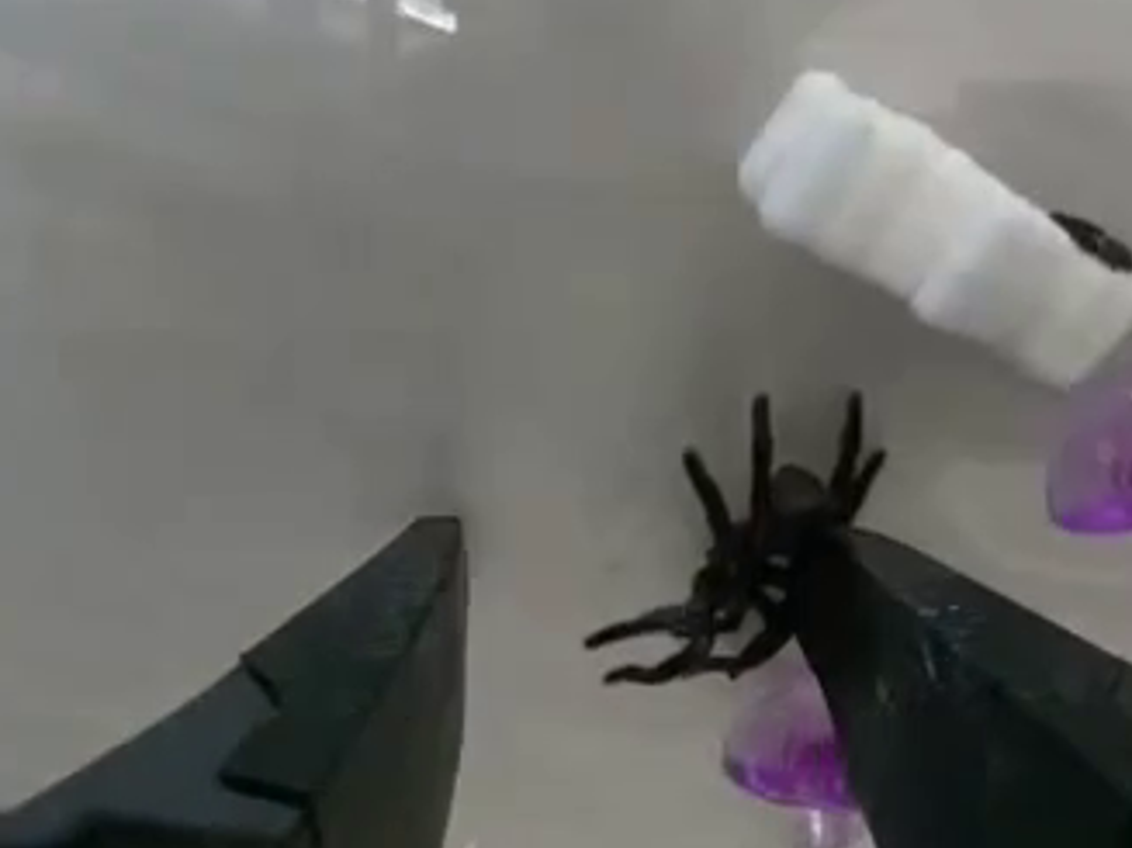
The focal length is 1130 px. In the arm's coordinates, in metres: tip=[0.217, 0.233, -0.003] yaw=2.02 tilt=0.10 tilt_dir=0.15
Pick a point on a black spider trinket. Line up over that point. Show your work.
Black spider trinket: pixel (742, 579)
Where the gripper would land: (673, 582)
Error right in the picture ≈ 0.007 m
Error up in the picture ≈ 0.000 m
Picture right, in the arm's axes = (cos(yaw), sin(yaw)) = (cos(2.02), sin(2.02)) = (-0.434, 0.901)
Picture up, in the arm's axes = (-sin(yaw), cos(yaw)) = (-0.901, -0.434)
Move = error right × picture right + error up × picture up = 0.007 × (-0.434, 0.901) + 0.000 × (-0.901, -0.434) = (-0.003, 0.006) m
New position = tip + move = (0.217, 0.233) + (-0.003, 0.006) = (0.214, 0.239) m
Length of the move = √((-0.003)² + 0.006²) = 0.007 m
Already lined up (within 0.02 m)? 0.007 < 0.02, so yes
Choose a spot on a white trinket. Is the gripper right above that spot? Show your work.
White trinket: pixel (939, 216)
Where the gripper would land: (673, 582)
Error right in the picture ≈ 0.018 m
Error up in the picture ≈ 0.039 m
Picture right, in the arm's axes = (cos(yaw), sin(yaw)) = (cos(2.02), sin(2.02)) = (-0.434, 0.901)
Picture up, in the arm's axes = (-sin(yaw), cos(yaw)) = (-0.901, -0.434)
Move = error right × picture right + error up × picture up = 0.018 × (-0.434, 0.901) + 0.039 × (-0.901, -0.434) = (-0.043, -0.001) m
New position = tip + move = (0.217, 0.233) + (-0.043, -0.001) = (0.174, 0.232) m
Length of the move = √((-0.043)² + (-0.001)²) = 0.043 m
Lined up (within 0.02 m)? 0.043 ≥ 0.02, so no
